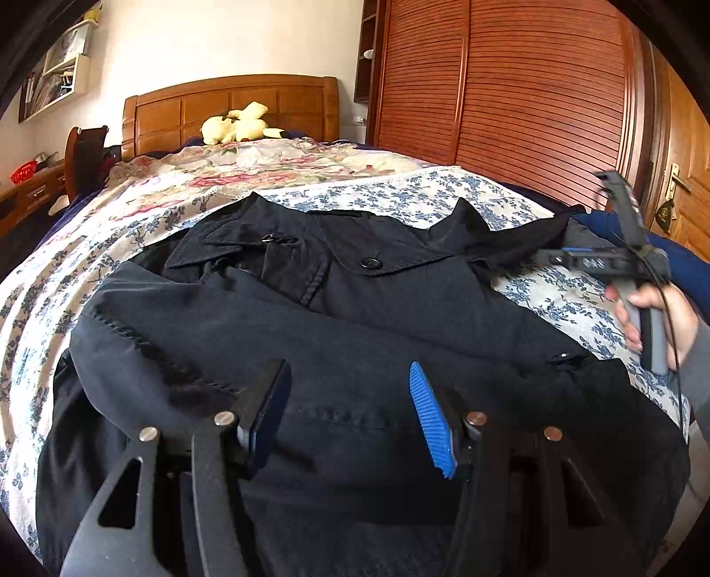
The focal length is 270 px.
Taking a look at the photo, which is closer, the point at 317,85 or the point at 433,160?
the point at 433,160

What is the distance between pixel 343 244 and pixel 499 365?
238 mm

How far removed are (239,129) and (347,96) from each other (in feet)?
2.878

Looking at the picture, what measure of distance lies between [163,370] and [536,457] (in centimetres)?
20.1

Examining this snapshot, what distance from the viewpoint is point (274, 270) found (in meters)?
0.287

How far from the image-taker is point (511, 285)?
317mm

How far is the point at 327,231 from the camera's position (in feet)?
1.187

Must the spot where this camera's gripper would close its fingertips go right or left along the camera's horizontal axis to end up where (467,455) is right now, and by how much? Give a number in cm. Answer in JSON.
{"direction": "right", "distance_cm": 3.3}

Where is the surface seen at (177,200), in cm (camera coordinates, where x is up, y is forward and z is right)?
(24.2, 56.0, -44.5)

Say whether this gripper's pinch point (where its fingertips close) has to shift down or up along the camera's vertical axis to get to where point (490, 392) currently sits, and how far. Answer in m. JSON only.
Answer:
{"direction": "down", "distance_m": 0.026}

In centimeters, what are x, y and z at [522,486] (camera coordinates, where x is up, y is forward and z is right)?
(-5.6, 5.4, 5.0)

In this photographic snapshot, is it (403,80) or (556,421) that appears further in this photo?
(403,80)

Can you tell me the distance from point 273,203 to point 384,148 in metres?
1.242

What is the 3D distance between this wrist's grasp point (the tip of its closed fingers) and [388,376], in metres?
0.058

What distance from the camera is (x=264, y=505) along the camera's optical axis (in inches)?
3.71

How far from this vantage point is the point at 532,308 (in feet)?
0.911

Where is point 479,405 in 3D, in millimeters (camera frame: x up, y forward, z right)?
(-66, 141, 75)

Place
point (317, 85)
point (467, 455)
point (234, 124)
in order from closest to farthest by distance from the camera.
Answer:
point (467, 455) < point (234, 124) < point (317, 85)

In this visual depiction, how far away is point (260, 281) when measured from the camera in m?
0.269

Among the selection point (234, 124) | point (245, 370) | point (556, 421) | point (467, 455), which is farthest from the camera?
point (234, 124)

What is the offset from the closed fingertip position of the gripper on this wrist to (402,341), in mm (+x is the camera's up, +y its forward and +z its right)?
(0, 76, 39)

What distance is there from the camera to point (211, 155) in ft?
3.560

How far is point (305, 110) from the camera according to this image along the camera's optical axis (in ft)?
4.815

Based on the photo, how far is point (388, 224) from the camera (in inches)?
15.12

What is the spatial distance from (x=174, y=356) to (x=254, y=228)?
0.820ft

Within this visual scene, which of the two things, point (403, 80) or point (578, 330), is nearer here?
point (578, 330)

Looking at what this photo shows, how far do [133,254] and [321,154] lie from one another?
102.9 centimetres
